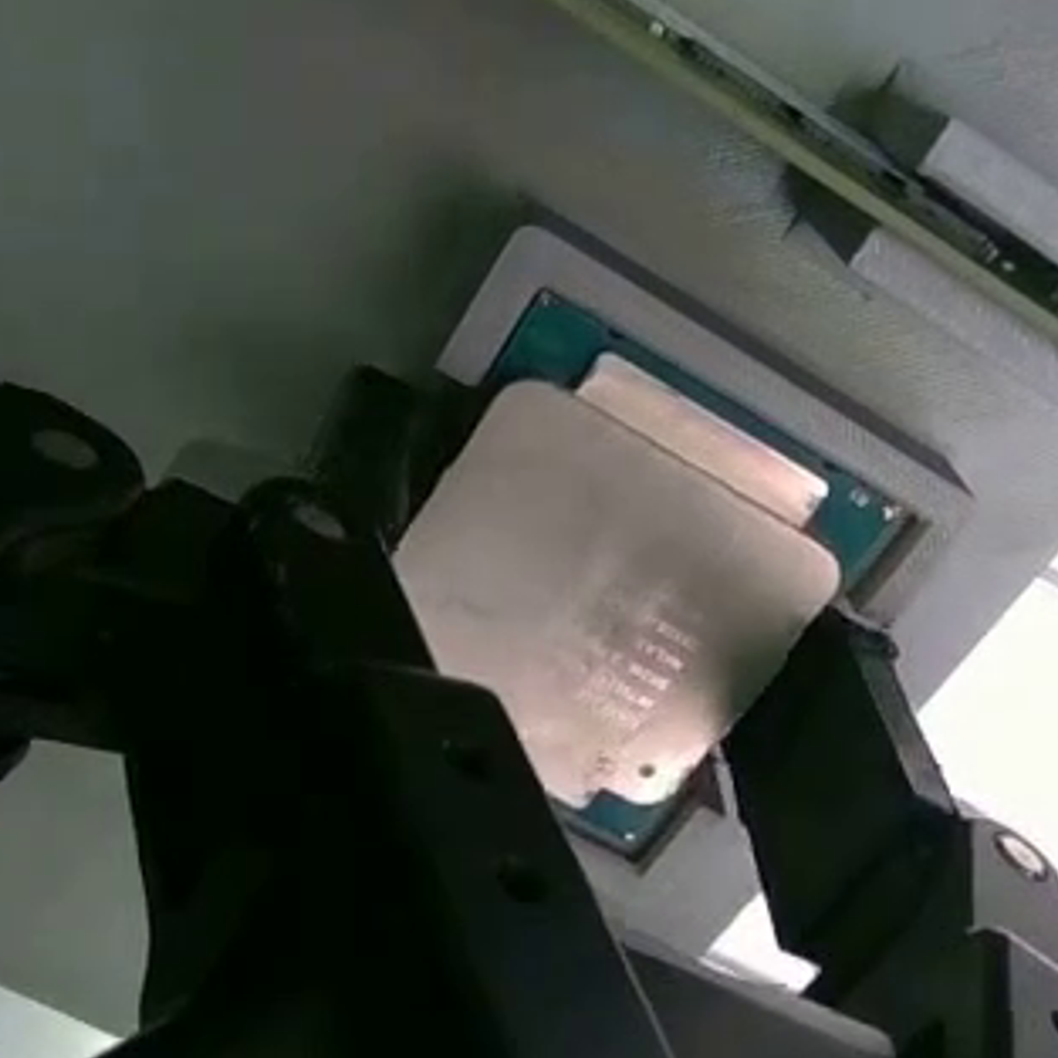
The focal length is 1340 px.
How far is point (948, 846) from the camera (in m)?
0.12
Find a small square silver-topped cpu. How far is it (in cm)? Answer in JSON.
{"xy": [589, 579], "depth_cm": 14.1}
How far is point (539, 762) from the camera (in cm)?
15.2
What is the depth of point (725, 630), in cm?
14.4
